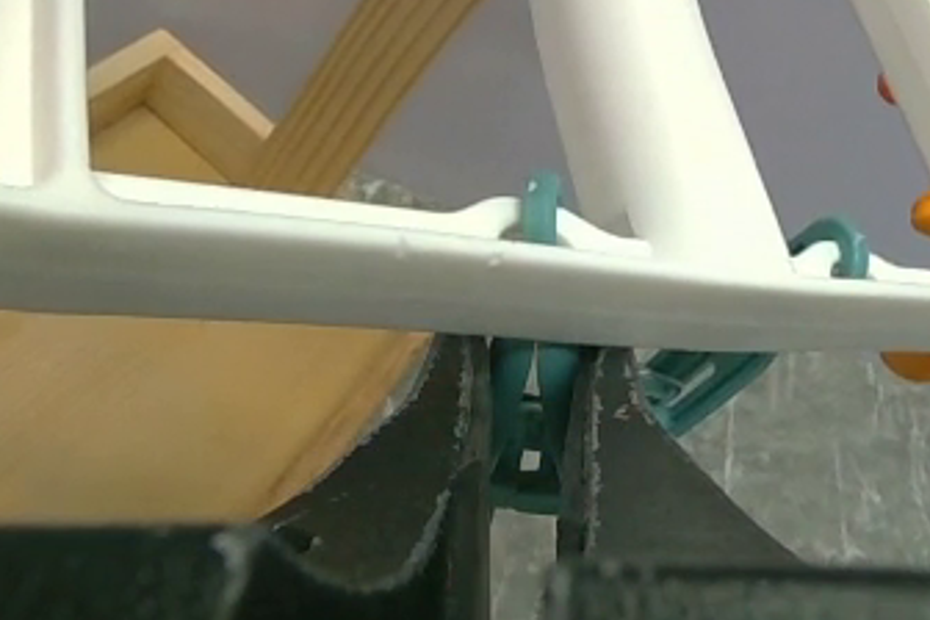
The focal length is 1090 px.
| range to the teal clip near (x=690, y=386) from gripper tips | 2.1 centimeters |
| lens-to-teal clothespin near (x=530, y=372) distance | 12.3 centimeters |
